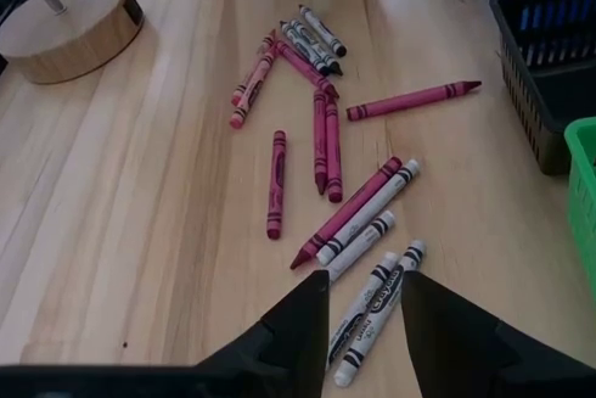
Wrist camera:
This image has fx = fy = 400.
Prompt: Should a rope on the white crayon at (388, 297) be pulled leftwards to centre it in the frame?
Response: yes

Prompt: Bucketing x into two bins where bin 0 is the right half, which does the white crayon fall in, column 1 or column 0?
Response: column 0

